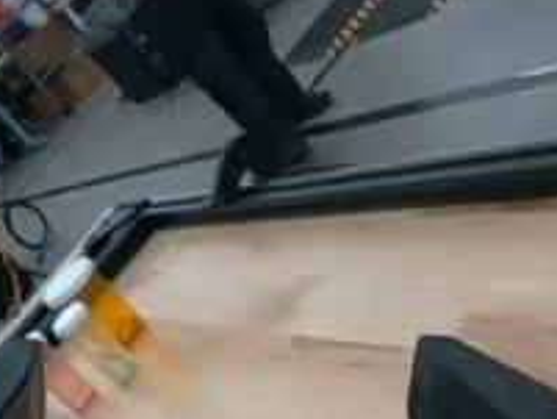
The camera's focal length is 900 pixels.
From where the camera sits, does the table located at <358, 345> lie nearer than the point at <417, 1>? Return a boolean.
True
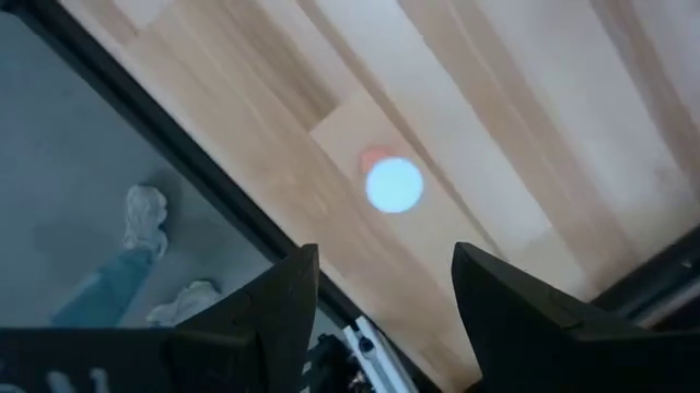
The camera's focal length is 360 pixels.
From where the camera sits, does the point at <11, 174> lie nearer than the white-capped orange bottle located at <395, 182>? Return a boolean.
False
